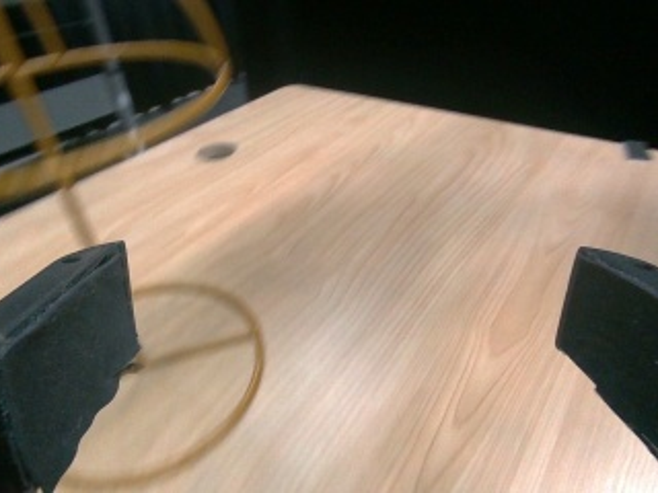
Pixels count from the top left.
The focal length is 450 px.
> Please identify which of pixel [50, 229] and pixel [202, 463] is nearest the camera.
pixel [202, 463]
> What distance separates pixel [186, 465] from the camera in centimetres? Roughly is fine.
roughly 24 centimeters
> Which is the far one, pixel [284, 376] or pixel [603, 224]?
pixel [603, 224]
> Work out how far pixel [338, 309] is from the camera's viewpoint. Give it in centimetres. Roughly is fine.
roughly 33 centimeters
> How far off is pixel [35, 38] from whoever took this picture in centimetres? Roughly is fine.
roughly 159 centimeters
> Judging from the image, how far is pixel [338, 309] from pixel [186, 465] in centimetres? Roughly is fine.
roughly 14 centimeters
> Kindly provide the distance between pixel [603, 224] and pixel [35, 38]. Give it in centimetres. Roughly is fine.
roughly 194 centimeters
